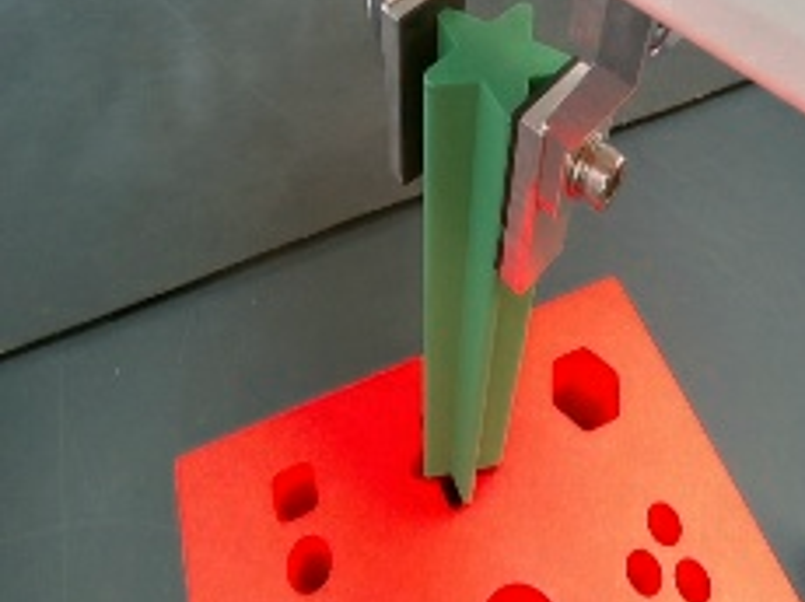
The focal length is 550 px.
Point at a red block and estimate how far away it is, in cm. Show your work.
Location: (610, 533)
Edge pixels: (183, 519), (750, 519)
Span in the image = 750 - 183 = 567 px
Real span ≈ 24.2 cm
Depth = focal length × real span / span in the image = 550 × 24.2 / 567 = 23.5 cm
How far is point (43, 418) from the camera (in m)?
0.30
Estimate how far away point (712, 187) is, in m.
0.41
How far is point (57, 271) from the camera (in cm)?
31.3
